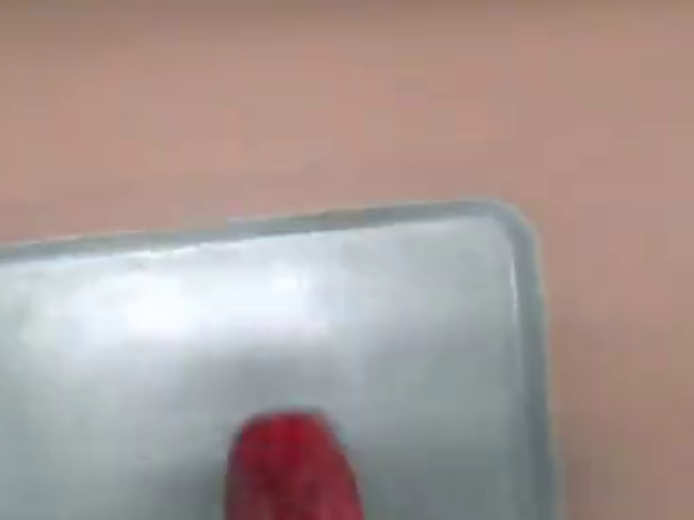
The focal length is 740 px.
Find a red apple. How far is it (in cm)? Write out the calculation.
Pixel: (292, 492)
Edge pixels: (225, 500), (356, 488)
Span in pixels = sqrt((356 - 225)**2 + (500 - 488)**2) = 132 px
True span ~ 6.8 cm
Depth = focal length * true span / span in pixels = 740 * 6.8 / 132 = 38.1 cm
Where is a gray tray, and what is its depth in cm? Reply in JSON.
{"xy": [44, 353], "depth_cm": 41.6}
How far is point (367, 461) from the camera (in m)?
0.424
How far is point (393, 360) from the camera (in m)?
0.420
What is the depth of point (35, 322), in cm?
41.5
